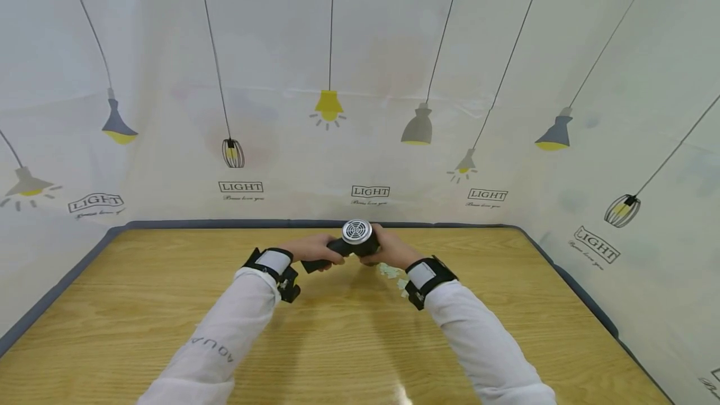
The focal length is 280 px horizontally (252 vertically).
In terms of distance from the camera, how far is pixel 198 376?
0.26 metres

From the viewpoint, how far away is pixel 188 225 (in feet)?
2.19

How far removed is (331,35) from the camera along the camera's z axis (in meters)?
0.46

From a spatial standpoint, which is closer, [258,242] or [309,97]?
[309,97]

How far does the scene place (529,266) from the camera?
64.5 cm

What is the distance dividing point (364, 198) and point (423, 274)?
1.003 feet

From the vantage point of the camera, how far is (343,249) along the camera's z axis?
0.51 metres

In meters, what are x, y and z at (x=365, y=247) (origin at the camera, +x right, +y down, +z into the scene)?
(0.013, 0.094, 0.528)

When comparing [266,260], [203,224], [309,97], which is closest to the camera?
[266,260]

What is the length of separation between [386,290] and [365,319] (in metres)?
0.08

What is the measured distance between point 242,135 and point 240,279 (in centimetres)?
33.1

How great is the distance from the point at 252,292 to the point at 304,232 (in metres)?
0.36

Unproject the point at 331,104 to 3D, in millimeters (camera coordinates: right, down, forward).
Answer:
(-51, -205, 528)

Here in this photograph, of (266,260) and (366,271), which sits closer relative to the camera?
(266,260)

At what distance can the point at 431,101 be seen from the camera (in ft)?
1.79

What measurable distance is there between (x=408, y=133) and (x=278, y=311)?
1.504 feet

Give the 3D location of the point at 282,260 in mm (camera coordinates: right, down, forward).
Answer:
(-111, 92, 406)

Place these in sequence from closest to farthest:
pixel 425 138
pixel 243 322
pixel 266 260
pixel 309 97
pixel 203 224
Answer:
pixel 243 322 → pixel 266 260 → pixel 309 97 → pixel 425 138 → pixel 203 224

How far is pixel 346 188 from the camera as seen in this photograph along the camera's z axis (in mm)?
653

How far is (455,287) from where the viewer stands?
1.261ft

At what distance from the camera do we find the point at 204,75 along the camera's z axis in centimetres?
47.9

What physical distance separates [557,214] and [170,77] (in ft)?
2.68

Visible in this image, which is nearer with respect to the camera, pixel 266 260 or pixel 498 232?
pixel 266 260
